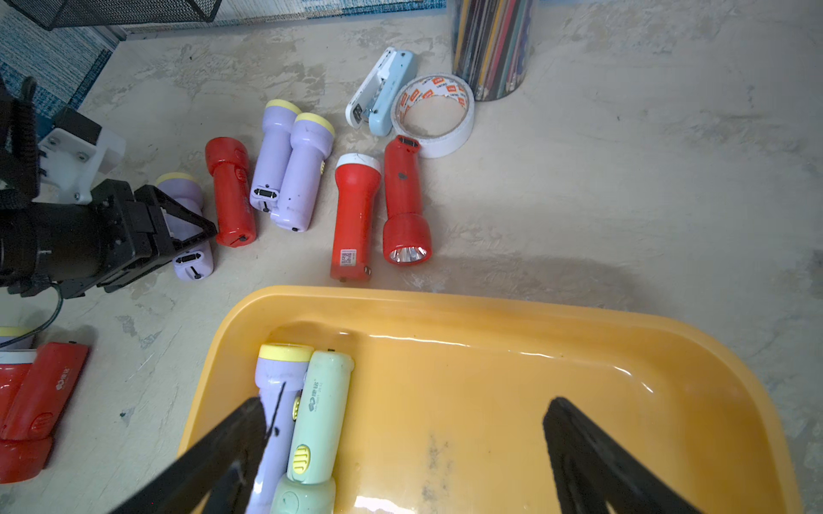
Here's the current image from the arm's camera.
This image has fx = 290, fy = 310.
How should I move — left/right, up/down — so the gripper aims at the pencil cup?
0.08 metres to the right and 0.13 metres up in the gripper's frame.
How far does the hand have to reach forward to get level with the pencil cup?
Approximately 0.27 metres.
